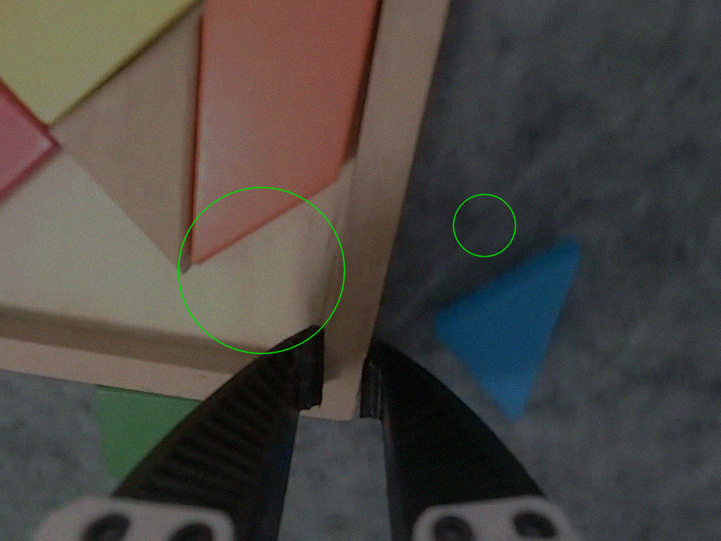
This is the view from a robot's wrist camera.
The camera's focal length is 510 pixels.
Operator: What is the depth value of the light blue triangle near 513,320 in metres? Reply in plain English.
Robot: 0.112 m, roughly.
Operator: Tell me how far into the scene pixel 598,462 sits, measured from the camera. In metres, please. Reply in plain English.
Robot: Around 0.144 m.
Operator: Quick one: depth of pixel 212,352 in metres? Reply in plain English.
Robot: The camera is 0.127 m from pixel 212,352.
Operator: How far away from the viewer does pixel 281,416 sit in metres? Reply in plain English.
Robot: Pixel 281,416 sits about 0.099 m away.
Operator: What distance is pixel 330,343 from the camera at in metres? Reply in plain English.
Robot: Approximately 0.114 m.
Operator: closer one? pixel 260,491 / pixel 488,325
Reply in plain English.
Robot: Pixel 260,491 is closer.
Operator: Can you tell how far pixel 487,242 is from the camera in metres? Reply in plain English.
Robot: 0.111 m, roughly.
